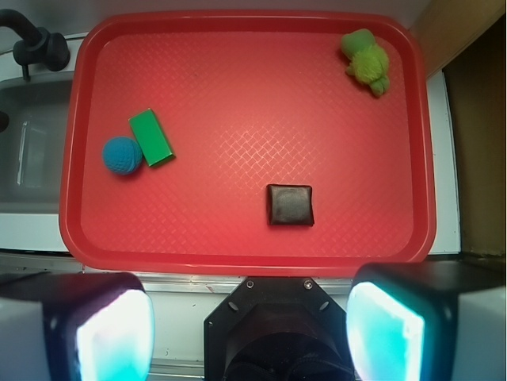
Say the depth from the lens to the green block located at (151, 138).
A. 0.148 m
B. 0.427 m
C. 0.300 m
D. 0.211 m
C.

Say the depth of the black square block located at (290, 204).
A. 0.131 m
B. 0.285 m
B.

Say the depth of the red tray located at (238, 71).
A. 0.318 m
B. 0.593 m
A.

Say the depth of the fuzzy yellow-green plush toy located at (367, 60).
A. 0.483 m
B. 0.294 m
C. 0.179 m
B.

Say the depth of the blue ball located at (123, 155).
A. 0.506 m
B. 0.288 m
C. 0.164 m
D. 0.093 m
B.

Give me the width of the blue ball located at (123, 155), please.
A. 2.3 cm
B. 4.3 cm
B.

